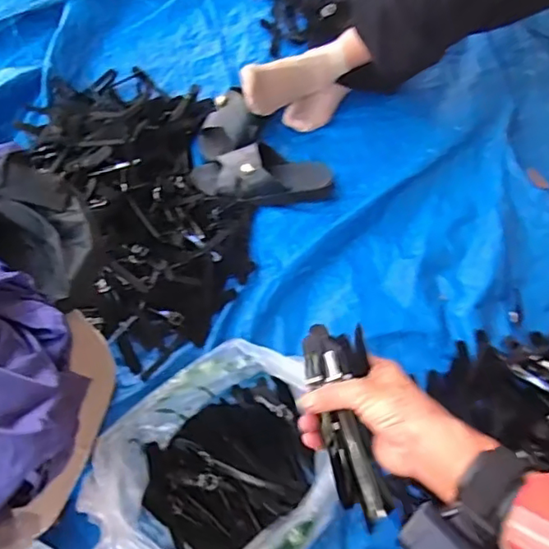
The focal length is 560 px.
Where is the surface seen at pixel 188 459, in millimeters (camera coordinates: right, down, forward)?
(-107, 231, 698)

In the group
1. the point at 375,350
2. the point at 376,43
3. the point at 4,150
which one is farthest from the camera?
the point at 376,43

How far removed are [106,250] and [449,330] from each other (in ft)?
1.699

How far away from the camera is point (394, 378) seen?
1.403ft

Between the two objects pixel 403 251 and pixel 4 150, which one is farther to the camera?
pixel 403 251

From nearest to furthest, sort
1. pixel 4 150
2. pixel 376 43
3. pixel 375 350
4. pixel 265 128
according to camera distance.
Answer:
pixel 4 150 → pixel 375 350 → pixel 376 43 → pixel 265 128

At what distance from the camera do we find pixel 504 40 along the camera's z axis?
3.532 feet

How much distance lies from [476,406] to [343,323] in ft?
0.699

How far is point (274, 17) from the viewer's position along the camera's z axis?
1.123 m

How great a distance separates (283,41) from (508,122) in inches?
17.59

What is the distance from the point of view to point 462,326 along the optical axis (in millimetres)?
809

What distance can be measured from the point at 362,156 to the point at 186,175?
301 mm

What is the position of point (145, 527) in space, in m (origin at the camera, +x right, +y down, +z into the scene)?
(-0.158, 0.310, 0.686)

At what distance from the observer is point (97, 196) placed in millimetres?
846

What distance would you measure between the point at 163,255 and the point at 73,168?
0.189 metres

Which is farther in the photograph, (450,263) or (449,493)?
(450,263)

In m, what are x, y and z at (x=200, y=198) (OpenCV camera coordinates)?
(-0.116, -0.119, 0.879)

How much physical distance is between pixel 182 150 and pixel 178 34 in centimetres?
33.7

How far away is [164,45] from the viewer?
1.120 meters

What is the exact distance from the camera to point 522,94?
1.019 m

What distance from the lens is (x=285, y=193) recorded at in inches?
35.22

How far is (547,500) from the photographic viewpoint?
33.6cm

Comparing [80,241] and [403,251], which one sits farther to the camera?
[403,251]
